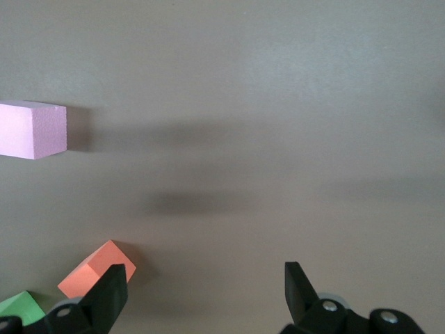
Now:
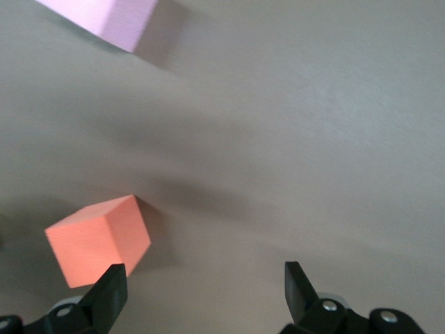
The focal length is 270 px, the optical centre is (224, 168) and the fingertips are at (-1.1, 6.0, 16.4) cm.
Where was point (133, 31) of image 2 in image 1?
[60, 138]
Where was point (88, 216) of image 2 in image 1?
[80, 267]
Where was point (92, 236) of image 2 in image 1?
[85, 278]
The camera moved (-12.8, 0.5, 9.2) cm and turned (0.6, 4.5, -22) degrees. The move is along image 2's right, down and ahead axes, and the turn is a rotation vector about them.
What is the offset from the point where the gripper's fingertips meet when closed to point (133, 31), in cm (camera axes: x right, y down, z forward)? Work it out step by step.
Same point in image 1: (60, 138)
Lens distortion: small
Without the rotation = (60, 138) rotated by (-0.6, -4.5, 22) degrees = (55, 73)
Parallax in x = 55 - 133 = -78 px
Pixels from centre = 55 - 224 = -169 px
Depth = (focal length * move right - pixels from centre * move ahead) / parallax = (270 * (-12.8) - (-169) * 9.2) / (-78) = (-3456 - (-1554.8)) / (-78) = -1901.2 / (-78) = 24.4 cm
Right of the camera ≈ -8.4 cm
Down from the camera ≈ -12.4 cm
From the fingertips = (right, down, depth) - fingertips = (-8.4, -12.4, 24.4) - (-1.1, 6.0, 16.4) = (-7.3, -18.4, 8.0) cm
If I closed now, would that point be between the fingertips? no
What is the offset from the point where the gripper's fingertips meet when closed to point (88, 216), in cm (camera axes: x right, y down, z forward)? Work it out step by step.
Same point in image 1: (80, 267)
Lens distortion: small
Without the rotation = (80, 267) rotated by (-0.6, -4.5, 22) degrees = (22, 207)
Parallax in x = 22 - 88 = -66 px
Pixels from centre = 22 - 224 = -202 px
Depth = (focal length * move right - pixels from centre * move ahead) / parallax = (270 * (-12.8) - (-202) * 9.2) / (-66) = (-3456 - (-1858.4)) / (-66) = -1597.6 / (-66) = 24.2 cm
Right of the camera = (x - centre x) * depth / focal length = (88 - 224) * 24.2 / 270 = -12.2 cm
Down from the camera = (y - centre y) * depth / focal length = (216 - 168) * 24.2 / 270 = 4.3 cm
From the fingertips = (right, down, depth) - fingertips = (-12.2, 4.3, 24.2) - (-1.1, 6.0, 16.4) = (-11.1, -1.7, 7.8) cm
If I closed now, would that point be between the fingertips? no
